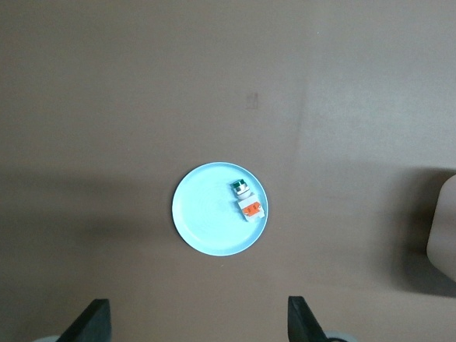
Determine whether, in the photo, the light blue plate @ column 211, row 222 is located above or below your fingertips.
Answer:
Above.
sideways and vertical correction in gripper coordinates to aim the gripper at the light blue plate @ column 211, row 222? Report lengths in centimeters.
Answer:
Left: 0.8 cm and down: 3.9 cm.
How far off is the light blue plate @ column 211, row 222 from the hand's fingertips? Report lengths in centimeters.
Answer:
43.4 cm.
